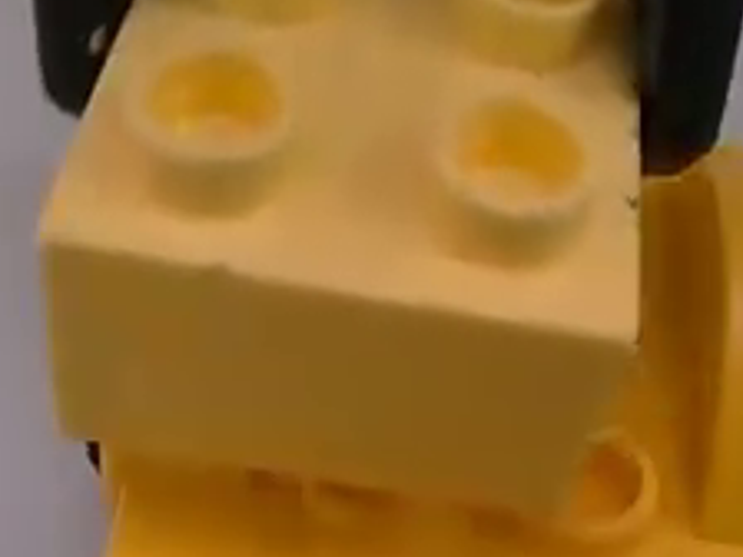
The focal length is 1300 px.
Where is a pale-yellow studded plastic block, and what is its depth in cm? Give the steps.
Position in the image: (339, 223)
Opposite edges: (72, 149), (633, 233)
Apparent size = √((633 − 72)² + (233 − 149)²) = 567 px
Actual size ≈ 3.2 cm
Depth = focal length × actual size / apparent size = 1300 × 3.2 / 567 = 7.3 cm
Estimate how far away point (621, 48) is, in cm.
8.4
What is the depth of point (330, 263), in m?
0.070
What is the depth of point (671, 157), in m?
0.083
